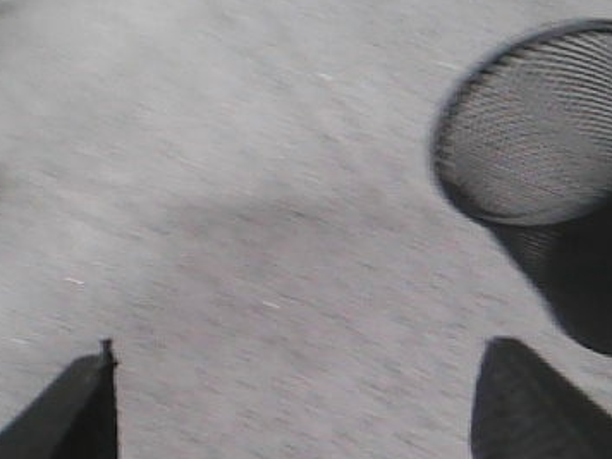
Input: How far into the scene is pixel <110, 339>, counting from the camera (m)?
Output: Roughly 0.523 meters.
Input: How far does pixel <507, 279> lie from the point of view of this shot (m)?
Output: Approximately 0.381 meters.
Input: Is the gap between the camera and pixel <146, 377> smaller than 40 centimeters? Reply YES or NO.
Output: NO.
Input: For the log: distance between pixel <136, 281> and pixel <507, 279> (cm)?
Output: Approximately 25.7 centimeters.
